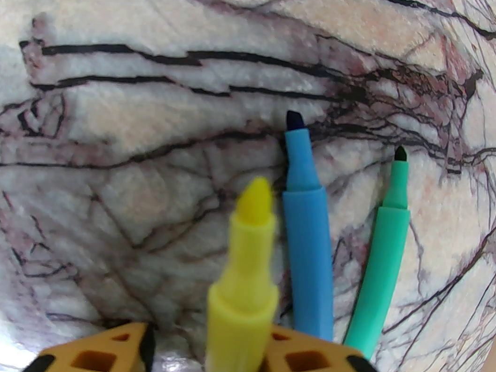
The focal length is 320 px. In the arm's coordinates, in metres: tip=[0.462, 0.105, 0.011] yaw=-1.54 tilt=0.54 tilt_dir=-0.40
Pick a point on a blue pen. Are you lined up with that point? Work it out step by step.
Blue pen: at (304, 198)
Where the gripper would land: (203, 301)
Offset right in the image: about 0.030 m
Offset up in the image: about 0.035 m
Image right, in the arm's axes = (cos(yaw), sin(yaw)) = (cos(-1.54), sin(-1.54)) = (0.031, -1.000)
Image up, in the arm's axes = (-sin(yaw), cos(yaw)) = (1.000, 0.031)
Move = offset right * image right + offset up * image up = 0.030 * (0.031, -1.000) + 0.035 * (1.000, 0.031) = (0.036, -0.029) m
Target = tip + move = (0.462, 0.105) + (0.036, -0.029) = (0.498, 0.076) m
Distance to move = sqrt(0.036^2 + (-0.029)^2) = 0.046 m
Lined up (within 0.02 m)? 0.046 >= 0.02, so no
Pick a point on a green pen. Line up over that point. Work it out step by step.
Green pen: at (392, 220)
Where the gripper would land: (203, 301)
Offset right in the image: about 0.075 m
Offset up in the image: about 0.022 m
Image right, in the arm's axes = (cos(yaw), sin(yaw)) = (cos(-1.54), sin(-1.54)) = (0.031, -1.000)
Image up, in the arm's axes = (-sin(yaw), cos(yaw)) = (1.000, 0.031)
Move = offset right * image right + offset up * image up = 0.075 * (0.031, -1.000) + 0.022 * (1.000, 0.031) = (0.024, -0.074) m
Target = tip + move = (0.462, 0.105) + (0.024, -0.074) = (0.486, 0.031) m
Distance to move = sqrt(0.024^2 + (-0.074)^2) = 0.078 m
Lined up to begin with (within 0.02 m)? 0.078 >= 0.02, so no
